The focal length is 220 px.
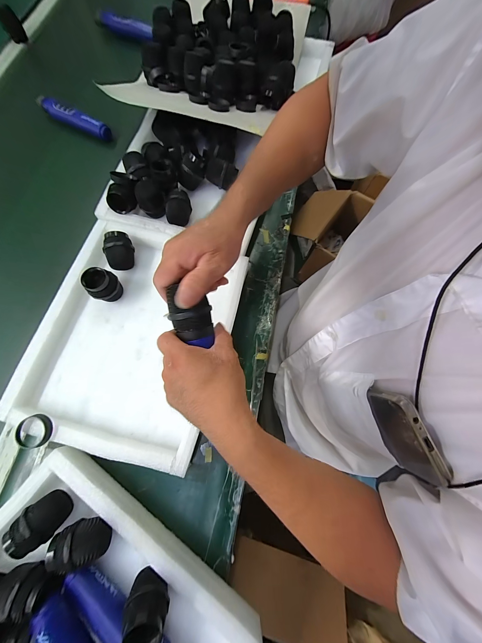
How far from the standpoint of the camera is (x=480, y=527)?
0.504 ft

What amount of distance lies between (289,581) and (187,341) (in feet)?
2.19

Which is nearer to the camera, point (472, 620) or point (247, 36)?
point (472, 620)

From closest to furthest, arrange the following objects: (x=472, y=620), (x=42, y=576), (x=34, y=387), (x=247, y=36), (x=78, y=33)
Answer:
(x=472, y=620) → (x=42, y=576) → (x=34, y=387) → (x=247, y=36) → (x=78, y=33)

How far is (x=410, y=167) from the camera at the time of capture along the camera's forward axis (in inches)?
8.18

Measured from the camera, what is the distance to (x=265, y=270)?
438mm

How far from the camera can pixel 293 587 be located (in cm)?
51.5

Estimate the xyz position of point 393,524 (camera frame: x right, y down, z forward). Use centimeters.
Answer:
(13.5, 18.0, 19.9)

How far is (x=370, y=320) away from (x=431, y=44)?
23.4 centimetres

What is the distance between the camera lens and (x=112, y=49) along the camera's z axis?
0.67 metres

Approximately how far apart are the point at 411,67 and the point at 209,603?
0.60 m

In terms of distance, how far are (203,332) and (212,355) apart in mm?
30

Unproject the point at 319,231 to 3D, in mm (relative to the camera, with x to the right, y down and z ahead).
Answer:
(244, -280, 701)

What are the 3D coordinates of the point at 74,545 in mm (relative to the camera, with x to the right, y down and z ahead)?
(-201, 270, 271)

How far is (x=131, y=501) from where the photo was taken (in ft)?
1.07

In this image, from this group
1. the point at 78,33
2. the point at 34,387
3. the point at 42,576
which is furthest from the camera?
the point at 78,33

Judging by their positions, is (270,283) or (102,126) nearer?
(270,283)

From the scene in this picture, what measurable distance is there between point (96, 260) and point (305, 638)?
0.83 meters

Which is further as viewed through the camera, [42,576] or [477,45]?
[42,576]

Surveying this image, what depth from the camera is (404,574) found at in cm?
18.6

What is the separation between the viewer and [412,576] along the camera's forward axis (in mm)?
177

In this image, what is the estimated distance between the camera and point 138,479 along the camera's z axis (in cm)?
34.6

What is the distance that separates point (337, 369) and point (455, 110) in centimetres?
26.1
